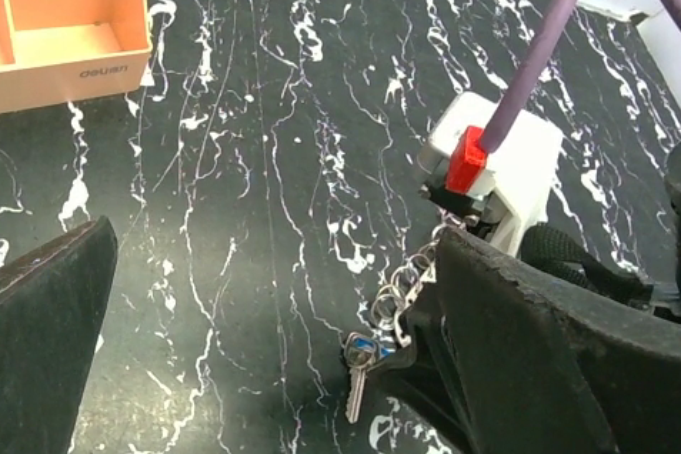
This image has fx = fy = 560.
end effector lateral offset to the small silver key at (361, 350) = right 54 mm
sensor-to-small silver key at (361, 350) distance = 356 mm
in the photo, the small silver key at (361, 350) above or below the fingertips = below
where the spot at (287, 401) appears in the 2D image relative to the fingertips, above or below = below
